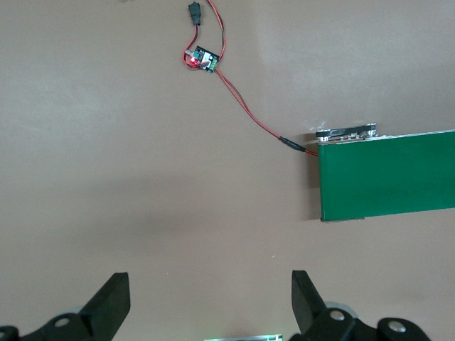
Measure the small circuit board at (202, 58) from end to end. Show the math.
Physical size ≈ 5.0 cm
Edges: (193, 54), (216, 65)
Apparent size = √((216 - 193)² + (65 - 54)²) = 25 px
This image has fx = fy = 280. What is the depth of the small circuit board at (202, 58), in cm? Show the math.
Depth = focal length · physical size / apparent size = 280 · 5.0 / 25 = 56.0 cm
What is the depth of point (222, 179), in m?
0.59
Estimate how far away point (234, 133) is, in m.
0.57
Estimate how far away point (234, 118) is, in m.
0.57
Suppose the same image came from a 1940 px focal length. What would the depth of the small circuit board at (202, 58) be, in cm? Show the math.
Depth = focal length · physical size / apparent size = 1940 · 5.0 / 25 = 388.0 cm
